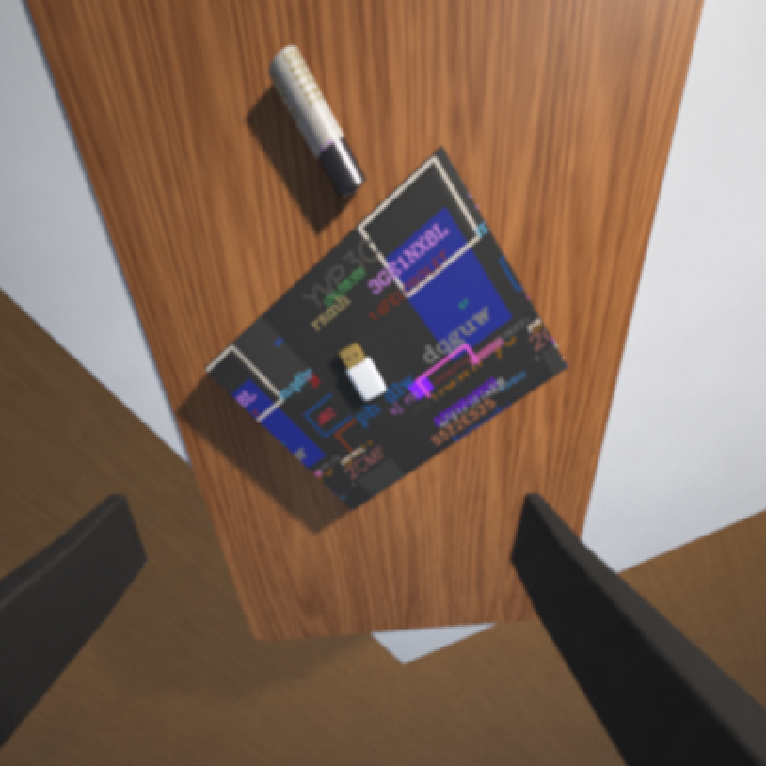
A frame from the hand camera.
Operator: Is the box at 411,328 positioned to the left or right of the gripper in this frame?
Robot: Right.
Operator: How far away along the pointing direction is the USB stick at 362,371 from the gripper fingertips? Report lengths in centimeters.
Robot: 14 cm.
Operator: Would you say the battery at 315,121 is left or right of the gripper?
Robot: Left.
